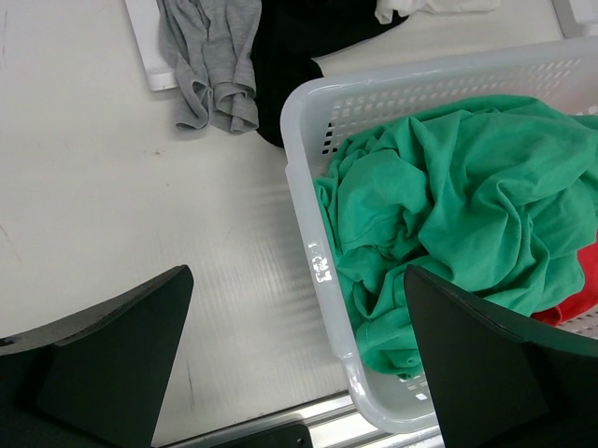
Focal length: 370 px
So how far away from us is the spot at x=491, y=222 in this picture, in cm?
25.5
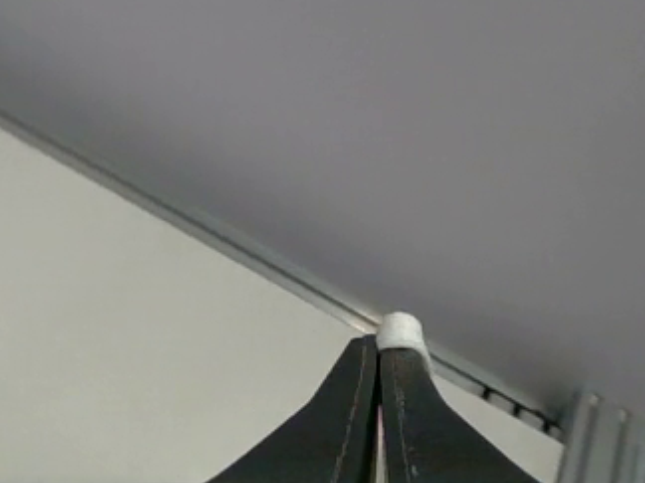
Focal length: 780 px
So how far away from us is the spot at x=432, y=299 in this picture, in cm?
67.4
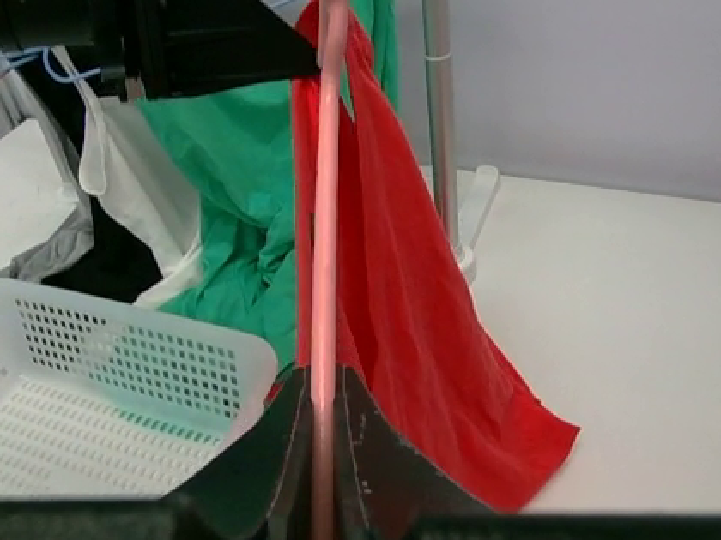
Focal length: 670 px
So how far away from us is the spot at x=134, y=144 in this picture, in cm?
63.3
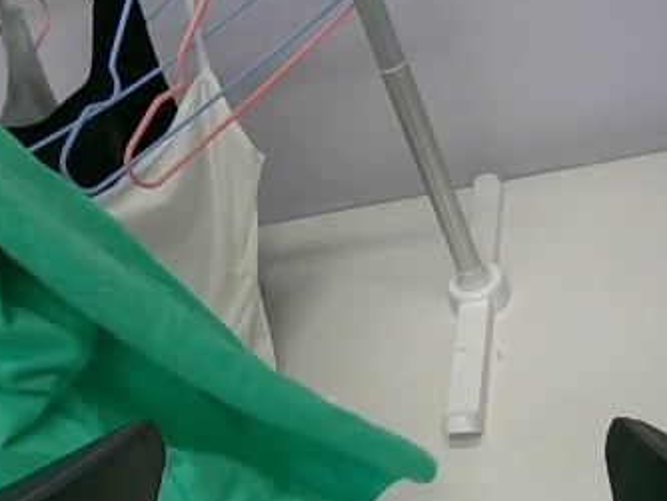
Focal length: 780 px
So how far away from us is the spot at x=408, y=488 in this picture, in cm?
61.4
